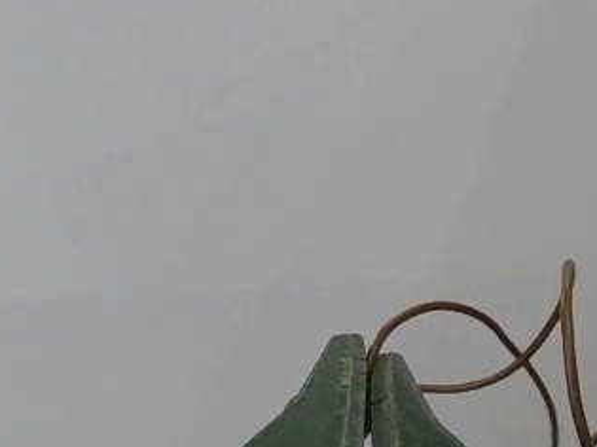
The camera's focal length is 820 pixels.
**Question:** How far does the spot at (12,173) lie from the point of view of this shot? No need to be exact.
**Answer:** 56 centimetres, roughly.

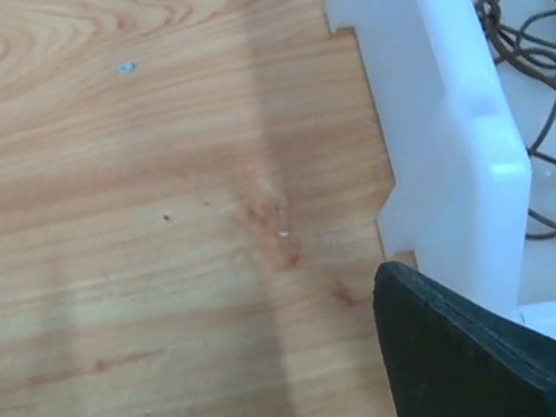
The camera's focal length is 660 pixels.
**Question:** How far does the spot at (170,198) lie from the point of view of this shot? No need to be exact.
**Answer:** 22 centimetres, roughly.

